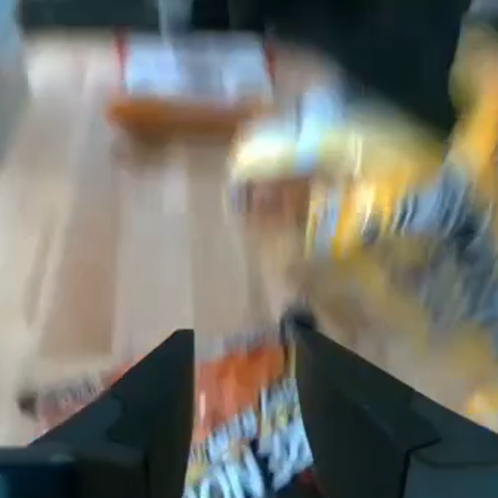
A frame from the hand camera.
(1) Given the gripper's current pointing direction, how far ahead of the fingertips is the dark Maruchan noodle packet located at (x=253, y=492)? Answer in a sentence.
Solution: The dark Maruchan noodle packet located at (x=253, y=492) lies ahead of the gripper tips, along the gripper axis, by 43 millimetres.
(2) Lateral shift needed to align the end effector with the dark Maruchan noodle packet located at (x=253, y=492)? Answer in a sentence.
Solution: The lateral shift required before the jaws line up with the dark Maruchan noodle packet located at (x=253, y=492) is 7 millimetres to the right.
